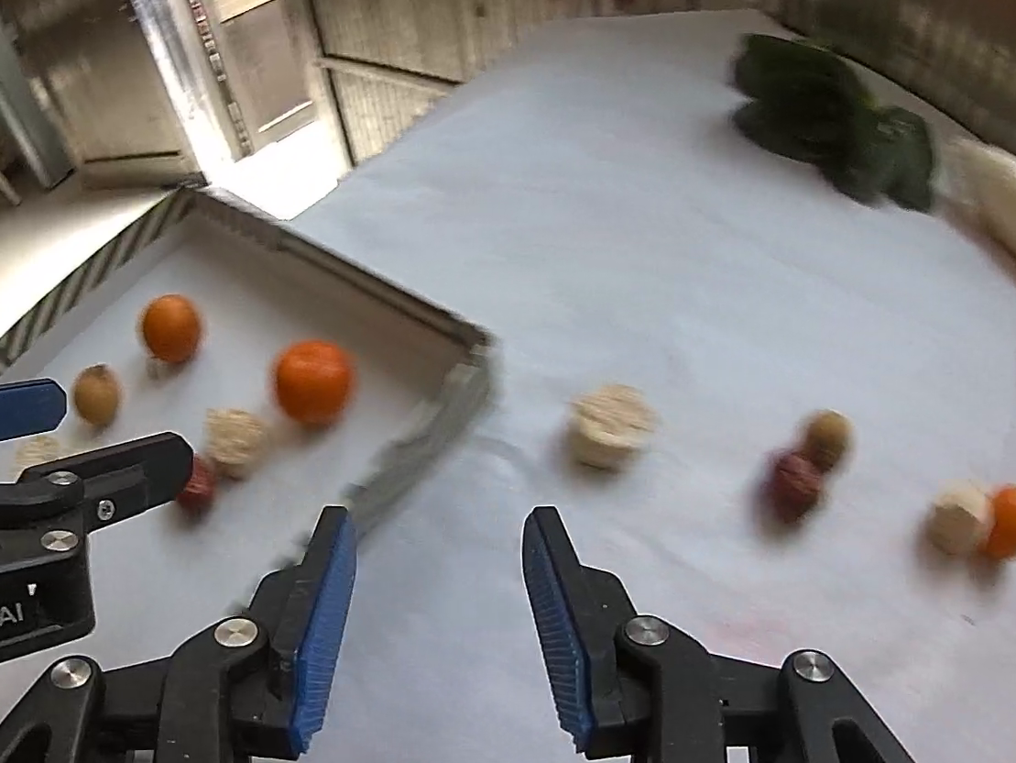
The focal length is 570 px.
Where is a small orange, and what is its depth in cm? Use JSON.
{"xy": [311, 378], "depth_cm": 20.7}
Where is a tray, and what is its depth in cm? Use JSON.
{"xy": [168, 572], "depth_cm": 19.5}
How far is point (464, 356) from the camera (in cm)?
21.3
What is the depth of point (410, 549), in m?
0.192
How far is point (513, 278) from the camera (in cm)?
26.2
